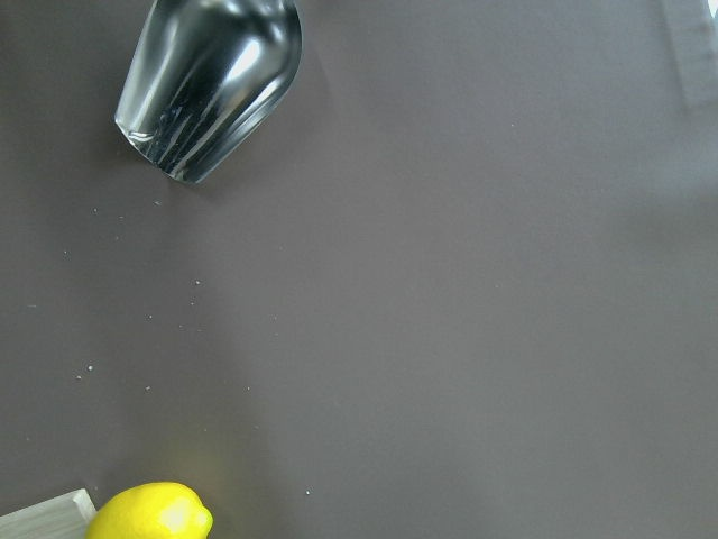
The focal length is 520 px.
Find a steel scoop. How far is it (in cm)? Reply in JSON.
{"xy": [215, 62], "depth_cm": 33.2}
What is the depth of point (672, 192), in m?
0.379
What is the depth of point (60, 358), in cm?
38.1
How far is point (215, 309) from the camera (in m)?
0.380
